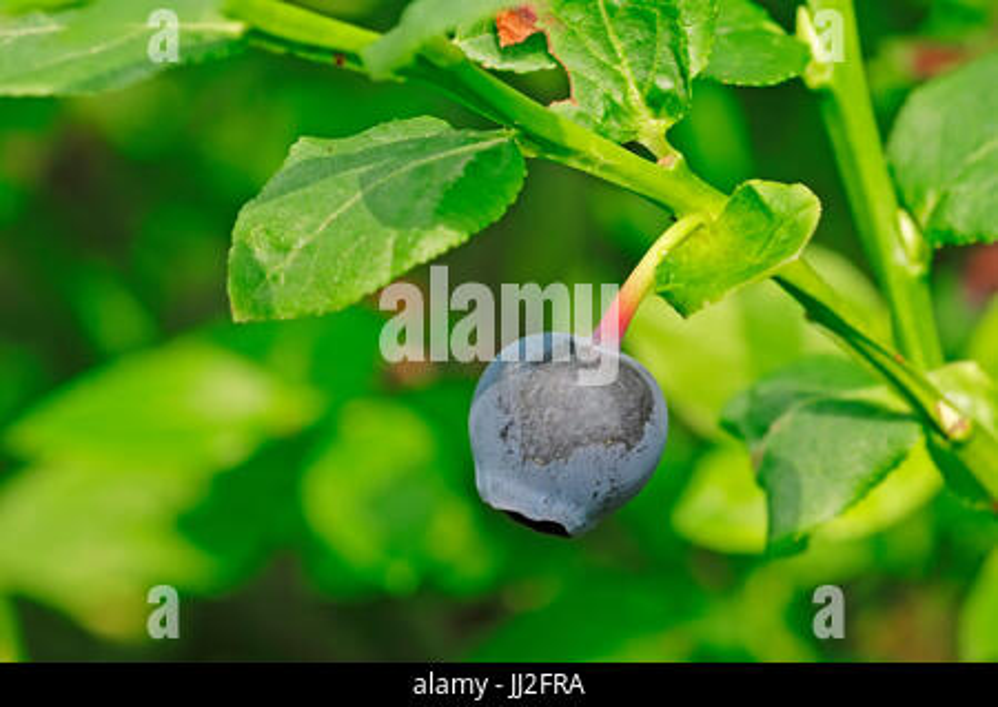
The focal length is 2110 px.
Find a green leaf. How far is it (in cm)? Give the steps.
Position in the image: (367, 213)
Edge pixels: (229, 278), (515, 145)
Size in pixels = √((515 - 229)² + (278 - 145)²) = 315 px
True size ≈ 1.3 cm
Distance = focal length × true size / size in pixels = 2110 × 1.3 / 315 = 8.7 cm
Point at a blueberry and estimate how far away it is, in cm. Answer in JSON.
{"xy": [564, 433], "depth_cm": 8.4}
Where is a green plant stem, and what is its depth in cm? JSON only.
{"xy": [642, 282], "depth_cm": 8.7}
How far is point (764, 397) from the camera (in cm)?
11.0
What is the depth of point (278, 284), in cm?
8.3
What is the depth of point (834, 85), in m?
0.10
